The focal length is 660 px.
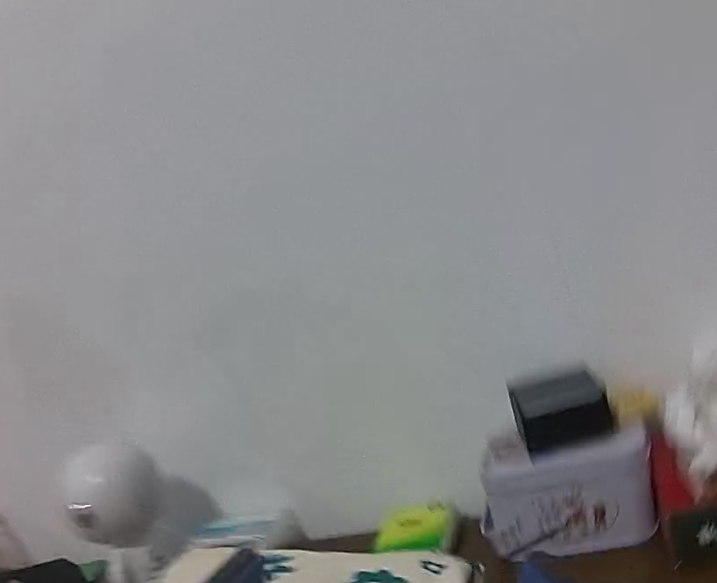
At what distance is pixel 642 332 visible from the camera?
0.361 metres

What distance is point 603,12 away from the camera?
337 millimetres

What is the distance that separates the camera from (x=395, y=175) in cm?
39.0

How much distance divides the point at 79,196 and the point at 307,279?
0.644 ft

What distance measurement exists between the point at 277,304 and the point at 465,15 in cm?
21.5

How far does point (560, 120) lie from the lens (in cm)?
35.6

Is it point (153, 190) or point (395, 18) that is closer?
point (395, 18)

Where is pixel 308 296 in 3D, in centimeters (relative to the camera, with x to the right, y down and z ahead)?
(-3.2, 0.3, 41.9)

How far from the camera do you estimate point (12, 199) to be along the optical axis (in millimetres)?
490

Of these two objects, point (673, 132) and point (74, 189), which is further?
point (74, 189)

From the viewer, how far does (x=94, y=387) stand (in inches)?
19.40

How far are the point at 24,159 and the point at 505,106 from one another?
0.368 metres

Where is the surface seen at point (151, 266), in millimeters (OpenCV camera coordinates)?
(-146, -21, 455)

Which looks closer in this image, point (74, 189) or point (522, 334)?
point (522, 334)

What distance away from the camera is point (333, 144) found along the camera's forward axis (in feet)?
1.310

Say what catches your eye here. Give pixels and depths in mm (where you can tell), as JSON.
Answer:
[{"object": "green packet", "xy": [413, 527]}, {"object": "white wall", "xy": [394, 121], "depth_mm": 385}, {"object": "tin", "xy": [566, 493]}, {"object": "black box", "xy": [559, 406]}]

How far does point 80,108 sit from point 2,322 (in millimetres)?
197

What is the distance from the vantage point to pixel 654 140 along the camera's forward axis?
34.1cm
